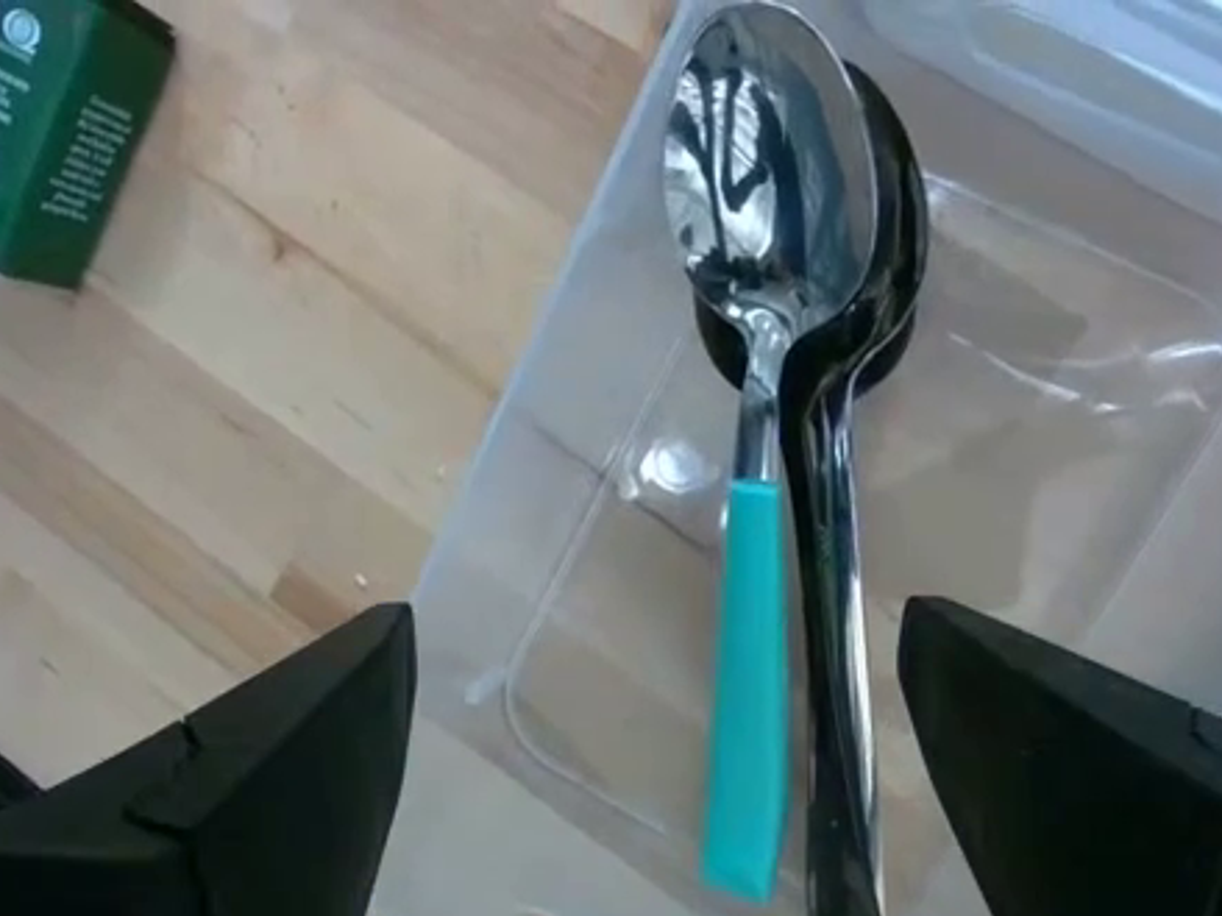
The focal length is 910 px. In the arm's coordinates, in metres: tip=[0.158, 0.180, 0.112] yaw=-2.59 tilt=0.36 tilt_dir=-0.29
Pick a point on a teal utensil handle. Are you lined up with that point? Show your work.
Teal utensil handle: at (750, 722)
Spot straight below the gripper: (743, 555)
Error right in the picture ≈ 0.001 m
Error up in the picture ≈ -0.039 m
Picture right, in the arm's axes = (cos(yaw), sin(yaw)) = (cos(-2.59), sin(-2.59)) = (-0.852, -0.524)
Picture up, in the arm's axes = (-sin(yaw), cos(yaw)) = (0.524, -0.852)
Move = error right * picture right + error up * picture up = 0.001 * (-0.852, -0.524) + (-0.039) * (0.524, -0.852) = (-0.021, 0.033) m
New position = tip + move = (0.158, 0.180) + (-0.021, 0.033) = (0.137, 0.213) m
Length of the move = sqrt((-0.021)^2 + 0.033^2) = 0.039 m
Lined up (within 0.02 m)? 0.039 >= 0.02, so no
